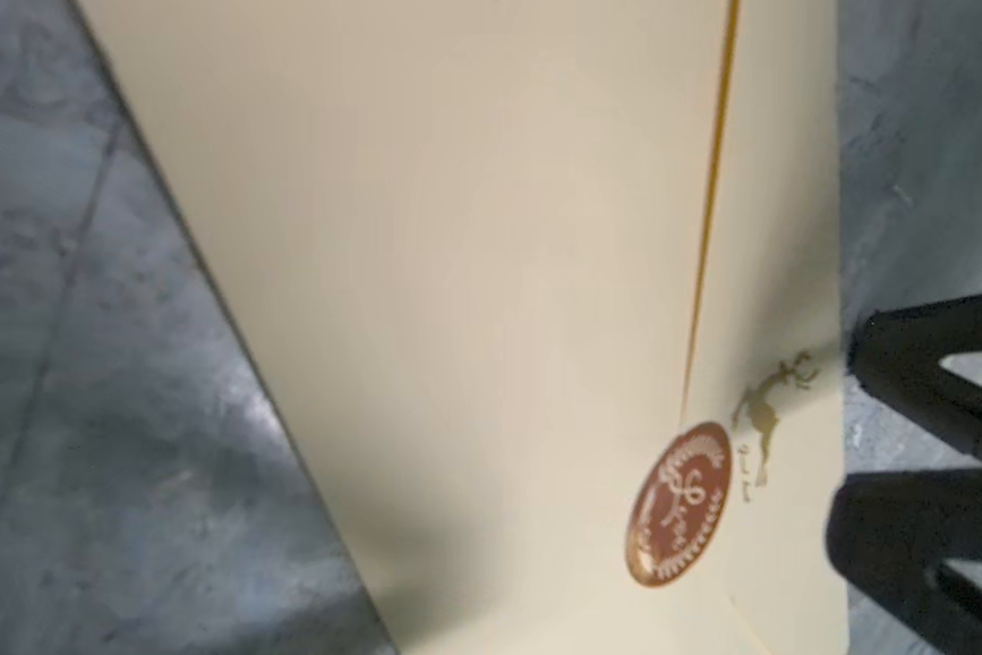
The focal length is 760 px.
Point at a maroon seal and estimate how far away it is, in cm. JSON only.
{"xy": [675, 516], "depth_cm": 14.2}
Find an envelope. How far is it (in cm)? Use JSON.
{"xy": [464, 28], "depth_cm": 8.7}
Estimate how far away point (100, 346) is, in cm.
7.3
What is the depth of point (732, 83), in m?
0.116
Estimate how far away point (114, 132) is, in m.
0.069
